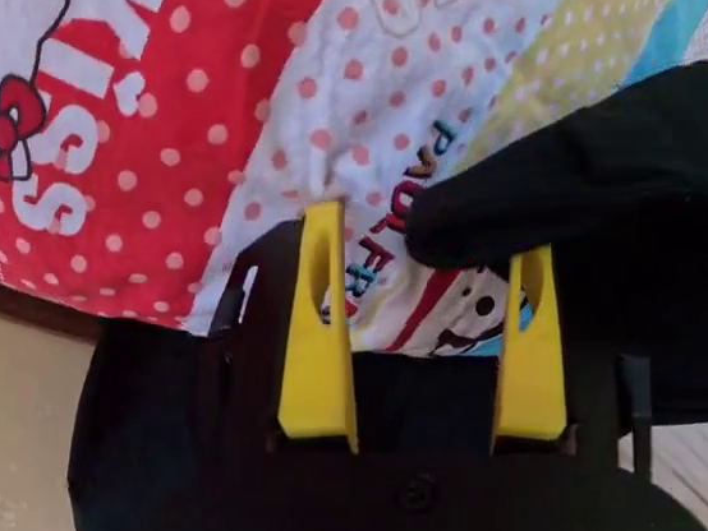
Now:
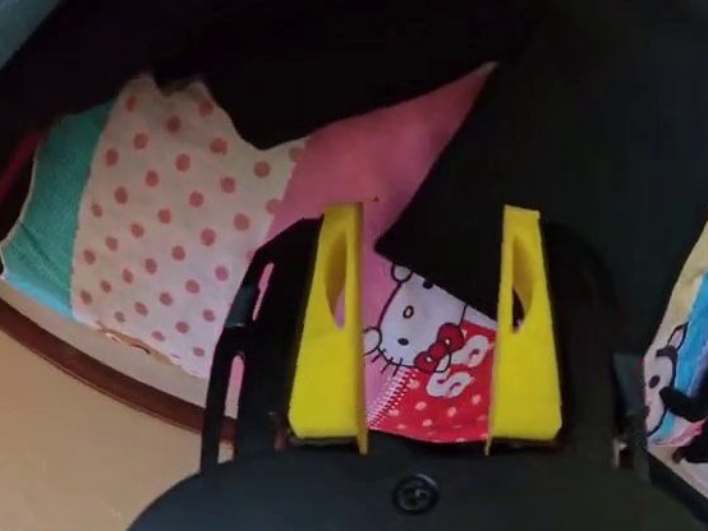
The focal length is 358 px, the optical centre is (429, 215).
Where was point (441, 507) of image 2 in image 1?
on the gripper
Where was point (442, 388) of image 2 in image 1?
[40, 219]
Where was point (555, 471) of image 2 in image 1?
on the gripper
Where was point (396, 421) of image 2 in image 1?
[13, 281]
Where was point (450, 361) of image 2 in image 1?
[31, 161]
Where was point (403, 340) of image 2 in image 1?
out of view
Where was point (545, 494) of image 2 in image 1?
on the gripper
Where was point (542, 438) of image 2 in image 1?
on the gripper
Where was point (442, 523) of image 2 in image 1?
on the gripper
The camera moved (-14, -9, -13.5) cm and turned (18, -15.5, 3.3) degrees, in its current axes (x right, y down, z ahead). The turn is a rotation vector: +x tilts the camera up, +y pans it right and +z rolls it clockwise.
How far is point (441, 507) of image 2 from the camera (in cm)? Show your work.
Same point in image 1: it moves with the camera, so can't triangulate
Depth ≈ 4.4 cm
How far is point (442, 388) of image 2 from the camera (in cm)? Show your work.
Same point in image 1: (40, 219)
Lens distortion: too large to triangulate
Depth ≈ 26.2 cm
